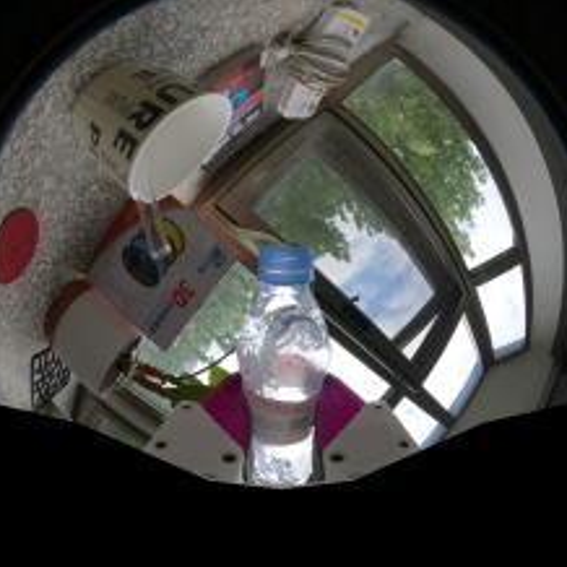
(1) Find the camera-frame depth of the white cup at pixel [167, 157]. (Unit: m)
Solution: 0.128 m
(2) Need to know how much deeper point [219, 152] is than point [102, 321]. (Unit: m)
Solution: 0.151 m
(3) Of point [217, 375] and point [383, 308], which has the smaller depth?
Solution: point [217, 375]
